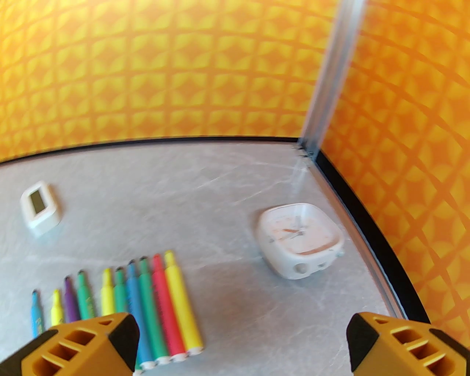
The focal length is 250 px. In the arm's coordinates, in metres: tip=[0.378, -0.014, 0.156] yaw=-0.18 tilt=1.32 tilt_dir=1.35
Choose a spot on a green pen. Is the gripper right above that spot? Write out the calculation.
Green pen: at (85, 302)
Going straight down, the gripper lands at: (213, 371)
Gap right in the picture ~ -0.137 m
Gap up in the picture ~ 0.045 m
Picture right, in the arm's axes = (cos(yaw), sin(yaw)) = (cos(-0.18), sin(-0.18)) = (0.984, -0.179)
Picture up, in the arm's axes = (-sin(yaw), cos(yaw)) = (0.179, 0.984)
Move = gap right * picture right + gap up * picture up = -0.137 * (0.984, -0.179) + 0.045 * (0.179, 0.984) = (-0.127, 0.069) m
Target = tip + move = (0.378, -0.014) + (-0.127, 0.069) = (0.251, 0.055) m
Length of the move = sqrt((-0.127)**2 + 0.069**2) = 0.145 m
Lined up (within 0.02 m)? 0.145 >= 0.02, so no
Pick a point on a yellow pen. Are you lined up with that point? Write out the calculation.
Yellow pen: at (185, 316)
Going straight down, the gripper lands at: (213, 371)
Gap right in the picture ~ -0.030 m
Gap up in the picture ~ 0.051 m
Picture right, in the arm's axes = (cos(yaw), sin(yaw)) = (cos(-0.18), sin(-0.18)) = (0.984, -0.179)
Picture up, in the arm's axes = (-sin(yaw), cos(yaw)) = (0.179, 0.984)
Move = gap right * picture right + gap up * picture up = -0.030 * (0.984, -0.179) + 0.051 * (0.179, 0.984) = (-0.020, 0.056) m
Target = tip + move = (0.378, -0.014) + (-0.020, 0.056) = (0.358, 0.042) m
Length of the move = sqrt((-0.020)**2 + 0.056**2) = 0.059 m
Lined up (within 0.02 m)? 0.059 >= 0.02, so no
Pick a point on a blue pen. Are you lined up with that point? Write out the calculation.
Blue pen: at (145, 357)
Going straight down, the gripper lands at: (213, 371)
Gap right in the picture ~ -0.063 m
Gap up in the picture ~ 0.003 m
Picture right, in the arm's axes = (cos(yaw), sin(yaw)) = (cos(-0.18), sin(-0.18)) = (0.984, -0.179)
Picture up, in the arm's axes = (-sin(yaw), cos(yaw)) = (0.179, 0.984)
Move = gap right * picture right + gap up * picture up = -0.063 * (0.984, -0.179) + 0.003 * (0.179, 0.984) = (-0.061, 0.014) m
Target = tip + move = (0.378, -0.014) + (-0.061, 0.014) = (0.317, 0.000) m
Length of the move = sqrt((-0.061)**2 + 0.014**2) = 0.063 m
Lined up (within 0.02 m)? 0.063 >= 0.02, so no
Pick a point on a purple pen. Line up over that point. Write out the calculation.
Purple pen: at (72, 311)
Going straight down, the gripper lands at: (213, 371)
Gap right in the picture ~ -0.150 m
Gap up in the picture ~ 0.030 m
Picture right, in the arm's axes = (cos(yaw), sin(yaw)) = (cos(-0.18), sin(-0.18)) = (0.984, -0.179)
Picture up, in the arm's axes = (-sin(yaw), cos(yaw)) = (0.179, 0.984)
Move = gap right * picture right + gap up * picture up = -0.150 * (0.984, -0.179) + 0.030 * (0.179, 0.984) = (-0.142, 0.056) m
Target = tip + move = (0.378, -0.014) + (-0.142, 0.056) = (0.236, 0.042) m
Length of the move = sqrt((-0.142)**2 + 0.056**2) = 0.153 m
Lined up to begin with (within 0.02 m)? 0.153 >= 0.02, so no
